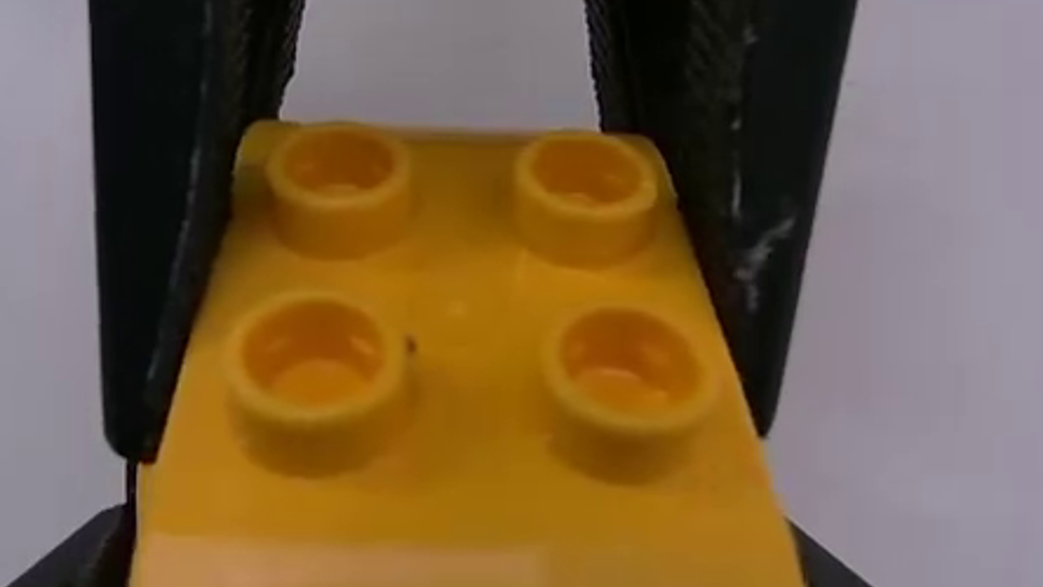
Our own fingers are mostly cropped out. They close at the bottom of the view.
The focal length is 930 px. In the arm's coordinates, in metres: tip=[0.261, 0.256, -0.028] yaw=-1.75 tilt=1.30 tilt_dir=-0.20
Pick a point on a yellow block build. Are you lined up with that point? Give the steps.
Yellow block build: pixel (463, 529)
Going straight down, the gripper lands at: (439, 559)
Gap right in the picture ≈ -0.001 m
Gap up in the picture ≈ -0.024 m, after correcting for the viewing angle (in raw pixels, the point is above the landing spot)
Picture right, in the arm's axes = (cos(yaw), sin(yaw)) = (cos(-1.75), sin(-1.75)) = (-0.178, -0.984)
Picture up, in the arm's axes = (-sin(yaw), cos(yaw)) = (0.984, -0.178)
Move = gap right × picture right + gap up × picture up = -0.001 × (-0.178, -0.984) + (-0.024) × (0.984, -0.178) = (-0.023, 0.005) m
Goal = tip + move = (0.261, 0.256) + (-0.023, 0.005) = (0.238, 0.261) m
Length of the move = √((-0.023)² + 0.005²) = 0.024 m
Lined up (within 0.02 m)? 0.024 ≥ 0.02, so no
